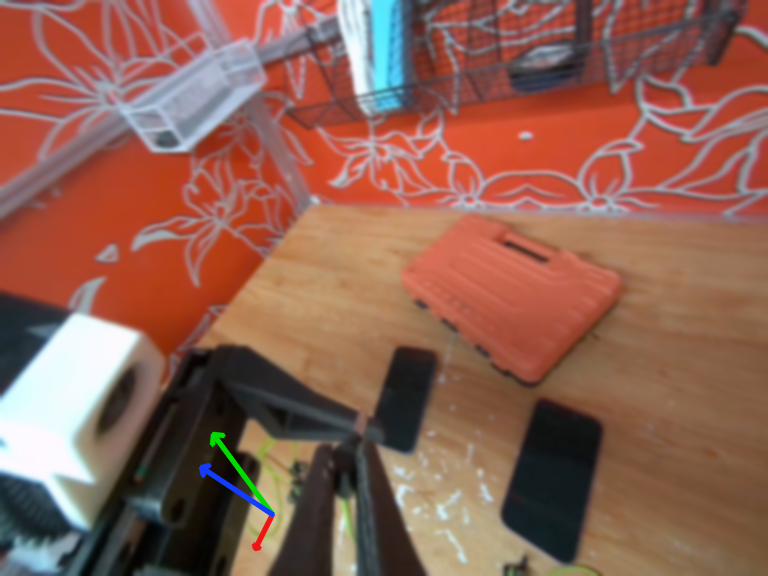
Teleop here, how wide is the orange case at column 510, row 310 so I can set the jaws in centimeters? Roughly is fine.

Around 26 centimetres.

